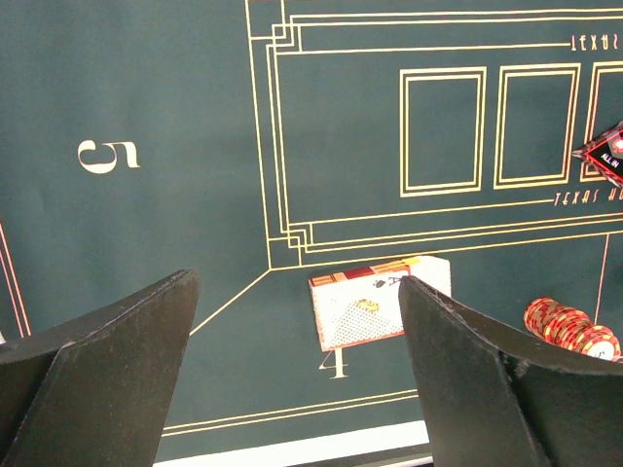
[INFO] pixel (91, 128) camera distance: 29.6 cm
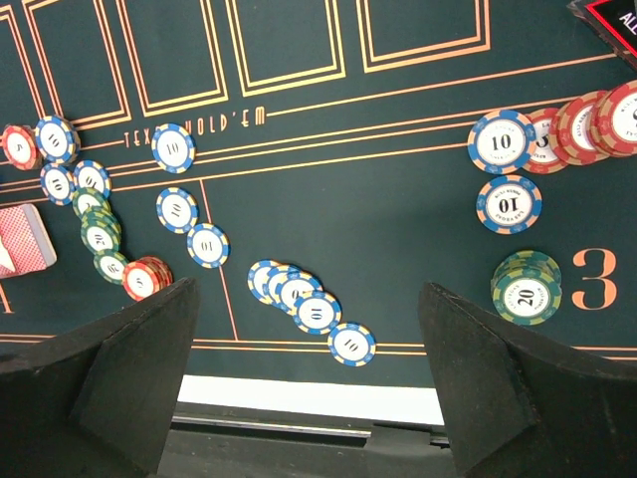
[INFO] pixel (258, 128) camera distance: 29.5 cm
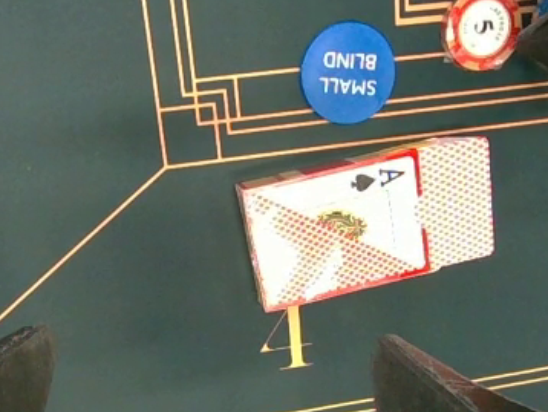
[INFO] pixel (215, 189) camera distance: 31.1 cm
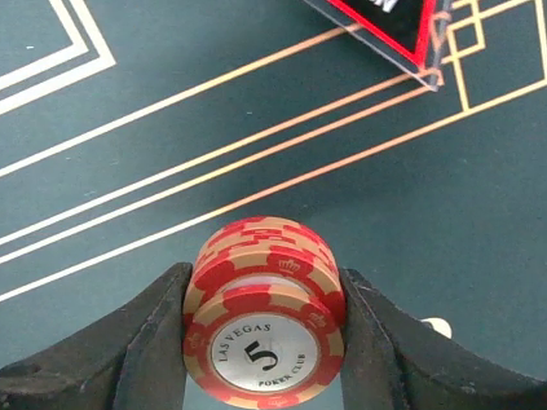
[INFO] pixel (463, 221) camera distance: 18.0 cm
